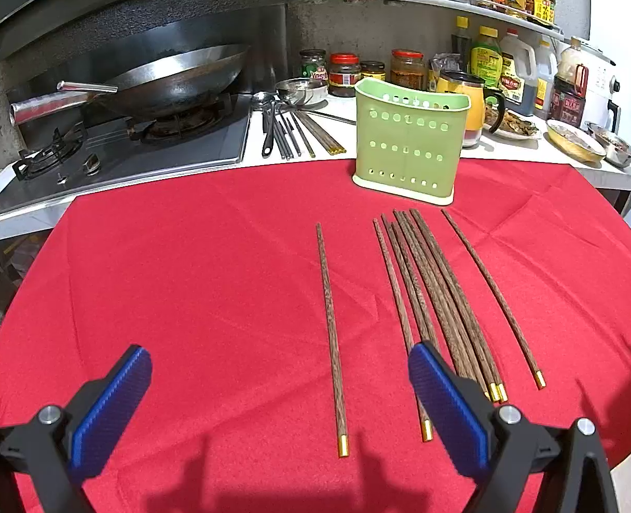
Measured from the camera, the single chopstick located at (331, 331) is 26.5 cm away.
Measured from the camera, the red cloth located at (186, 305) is 28.6 cm away.
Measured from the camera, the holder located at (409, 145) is 36.1 cm away.
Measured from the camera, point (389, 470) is 18.2 cm away.
